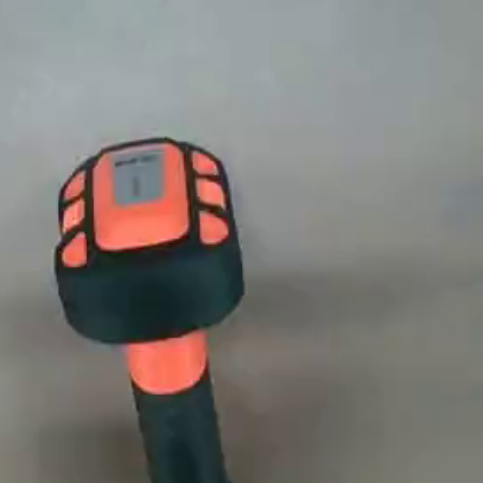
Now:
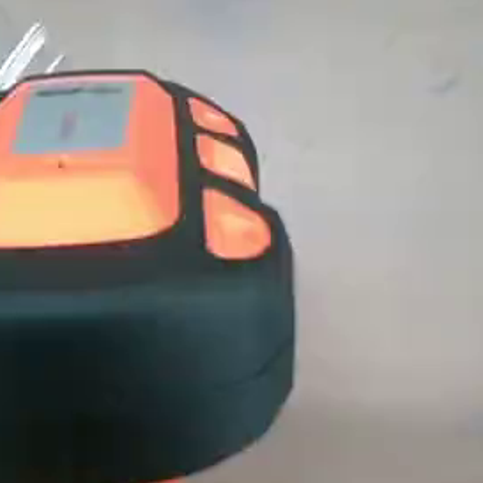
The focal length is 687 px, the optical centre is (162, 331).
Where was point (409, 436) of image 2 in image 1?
[388, 233]
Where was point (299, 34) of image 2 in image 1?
out of view
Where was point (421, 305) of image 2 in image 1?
[381, 74]
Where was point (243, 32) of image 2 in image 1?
out of view
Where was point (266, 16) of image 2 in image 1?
out of view
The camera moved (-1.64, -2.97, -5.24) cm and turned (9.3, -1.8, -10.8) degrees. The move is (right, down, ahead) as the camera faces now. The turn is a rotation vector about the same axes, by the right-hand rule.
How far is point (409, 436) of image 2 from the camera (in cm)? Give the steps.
Match in image 1: (388, 233)
Lens distortion: small
With the camera's turn undone = (388, 233) rotated by (-9.3, 1.8, 10.8) degrees = (415, 390)
Parallax in y = 390 - 436 = -46 px
Pixels from centre = 390 - 331 = 59 px
Depth = (focal length * move down - pixels from centre * move ahead) / parallax = (687 * (-2.97) - 59 * (-5.24)) / (-46) = (-2040.39 - (-309.16)) / (-46) = -1731.23 / (-46) = 37.6 cm
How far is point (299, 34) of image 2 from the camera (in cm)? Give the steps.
Match in image 1: out of view, so can't triangulate
Estimated depth ~ 35.6 cm
